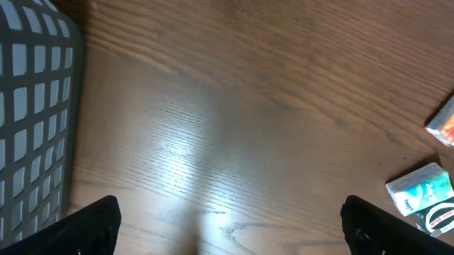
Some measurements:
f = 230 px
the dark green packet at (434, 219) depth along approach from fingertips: 7.1 inches
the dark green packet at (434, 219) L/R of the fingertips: Right
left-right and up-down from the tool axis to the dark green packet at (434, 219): 12.4 inches to the right, then 8.1 inches down
